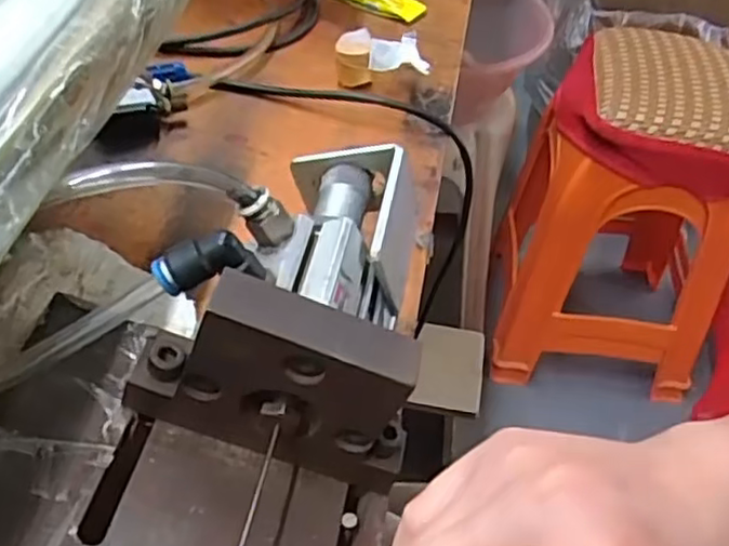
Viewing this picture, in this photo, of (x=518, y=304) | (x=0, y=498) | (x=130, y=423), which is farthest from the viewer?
(x=518, y=304)

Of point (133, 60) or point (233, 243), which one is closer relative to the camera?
point (233, 243)

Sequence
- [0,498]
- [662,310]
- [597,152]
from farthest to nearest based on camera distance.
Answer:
[662,310] → [597,152] → [0,498]

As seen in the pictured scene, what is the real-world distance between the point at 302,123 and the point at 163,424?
10.81 inches

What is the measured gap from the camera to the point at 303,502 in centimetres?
27.5

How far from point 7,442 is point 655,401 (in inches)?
46.69

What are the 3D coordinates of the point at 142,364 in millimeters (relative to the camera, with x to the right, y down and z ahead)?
(-77, 32, 261)

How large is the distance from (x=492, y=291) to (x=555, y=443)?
1.273 metres

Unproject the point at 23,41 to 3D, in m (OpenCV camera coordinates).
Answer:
(-0.115, -0.078, 0.256)

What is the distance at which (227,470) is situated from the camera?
271 mm

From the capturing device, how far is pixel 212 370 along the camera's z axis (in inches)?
9.75

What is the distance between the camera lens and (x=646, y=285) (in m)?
1.451

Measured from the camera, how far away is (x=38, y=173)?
232 millimetres

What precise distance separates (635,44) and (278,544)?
103.2 cm

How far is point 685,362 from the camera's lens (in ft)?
3.927

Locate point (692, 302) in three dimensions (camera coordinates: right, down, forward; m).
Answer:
(0.513, 0.046, 1.130)

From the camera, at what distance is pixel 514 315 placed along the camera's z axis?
1165mm

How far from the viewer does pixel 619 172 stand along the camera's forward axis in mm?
984

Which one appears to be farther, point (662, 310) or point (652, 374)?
point (662, 310)

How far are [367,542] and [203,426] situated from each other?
0.243 feet

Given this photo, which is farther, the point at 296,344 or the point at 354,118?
the point at 354,118

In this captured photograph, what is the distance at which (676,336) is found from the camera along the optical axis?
3.836ft

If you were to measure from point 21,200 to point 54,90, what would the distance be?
0.042m
